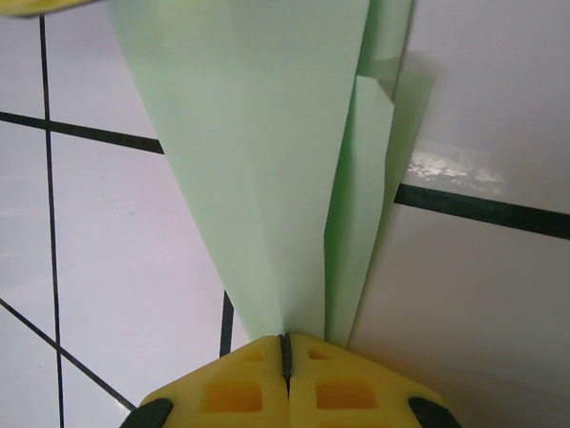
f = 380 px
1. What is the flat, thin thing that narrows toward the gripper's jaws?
A folded piece of paper
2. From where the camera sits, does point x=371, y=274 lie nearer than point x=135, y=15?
Yes.
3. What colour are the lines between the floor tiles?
Dark, nearly black
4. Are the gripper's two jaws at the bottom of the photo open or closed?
The jaws are closed together.
